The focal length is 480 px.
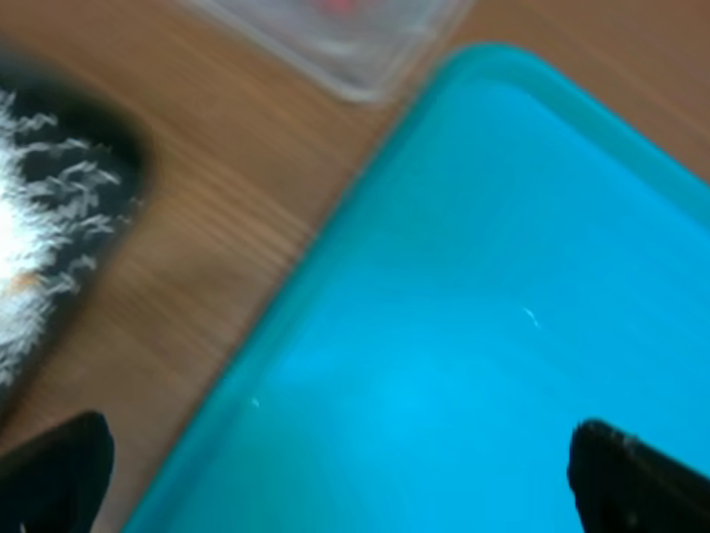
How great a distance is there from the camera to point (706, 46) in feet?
1.14

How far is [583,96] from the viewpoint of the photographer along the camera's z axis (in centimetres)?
28.6

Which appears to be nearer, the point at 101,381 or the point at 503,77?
the point at 101,381

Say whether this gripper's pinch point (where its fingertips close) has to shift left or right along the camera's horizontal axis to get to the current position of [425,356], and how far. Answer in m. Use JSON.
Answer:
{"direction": "right", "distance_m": 0.039}

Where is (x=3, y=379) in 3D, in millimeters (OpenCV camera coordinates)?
(-149, 48, 198)

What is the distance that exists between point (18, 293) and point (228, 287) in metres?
0.09

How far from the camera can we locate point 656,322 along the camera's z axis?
0.930ft

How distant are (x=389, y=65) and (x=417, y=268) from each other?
116mm

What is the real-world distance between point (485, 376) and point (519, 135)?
142 millimetres

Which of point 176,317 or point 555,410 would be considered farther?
point 555,410

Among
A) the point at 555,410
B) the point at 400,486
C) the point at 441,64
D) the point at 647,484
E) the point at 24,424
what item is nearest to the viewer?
the point at 647,484

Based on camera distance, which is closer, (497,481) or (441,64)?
(497,481)

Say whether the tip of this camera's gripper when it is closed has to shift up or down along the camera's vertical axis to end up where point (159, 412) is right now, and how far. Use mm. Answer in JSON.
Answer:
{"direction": "down", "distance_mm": 32}

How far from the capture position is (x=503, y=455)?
0.24 m

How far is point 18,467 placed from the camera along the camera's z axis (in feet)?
0.22

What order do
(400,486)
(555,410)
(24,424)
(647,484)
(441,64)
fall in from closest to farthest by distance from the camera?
(647,484) → (24,424) → (400,486) → (555,410) → (441,64)

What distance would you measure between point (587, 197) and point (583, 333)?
8.2cm

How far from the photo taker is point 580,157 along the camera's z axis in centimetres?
29.3

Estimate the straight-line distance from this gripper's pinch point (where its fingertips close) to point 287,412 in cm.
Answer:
13.7

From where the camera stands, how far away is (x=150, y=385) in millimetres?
215

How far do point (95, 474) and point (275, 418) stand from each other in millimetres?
139

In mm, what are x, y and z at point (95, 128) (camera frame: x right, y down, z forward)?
(-122, -65, 221)

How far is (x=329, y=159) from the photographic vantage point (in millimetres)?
259

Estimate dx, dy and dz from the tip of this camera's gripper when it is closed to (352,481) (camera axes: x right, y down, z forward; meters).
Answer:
(0.002, 0.067, 0.130)

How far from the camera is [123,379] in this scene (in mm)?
212

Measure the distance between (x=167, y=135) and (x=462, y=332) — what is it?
18.1cm

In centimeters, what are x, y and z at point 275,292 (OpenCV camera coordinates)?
(-3.9, 1.3, 23.7)
